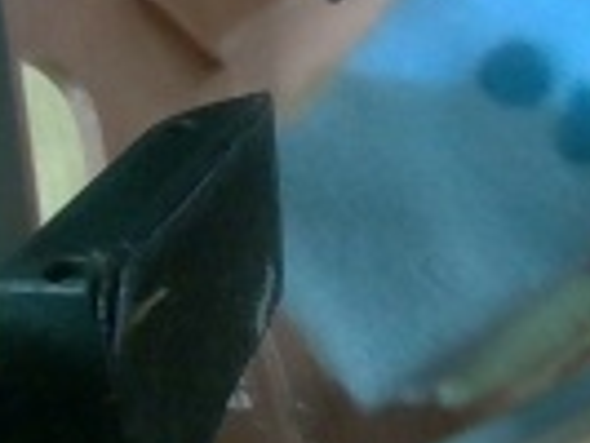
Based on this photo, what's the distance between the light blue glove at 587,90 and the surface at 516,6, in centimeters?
2.5
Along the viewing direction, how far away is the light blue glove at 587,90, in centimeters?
16.1
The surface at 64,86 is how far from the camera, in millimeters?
243
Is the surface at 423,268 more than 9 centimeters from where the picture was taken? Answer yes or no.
yes
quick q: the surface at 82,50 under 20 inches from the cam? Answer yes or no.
yes
